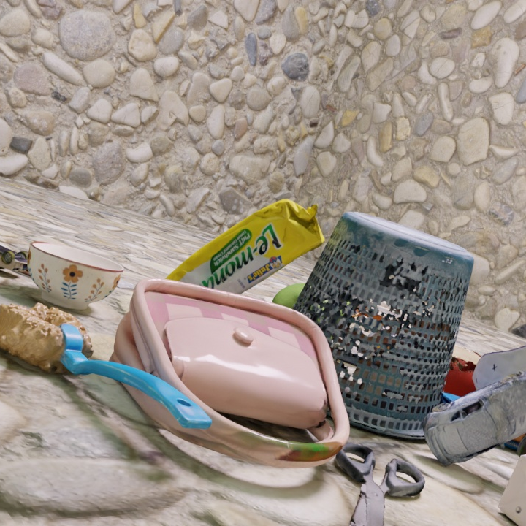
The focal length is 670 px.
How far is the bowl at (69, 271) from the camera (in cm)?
80.2
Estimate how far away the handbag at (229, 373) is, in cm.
55.9
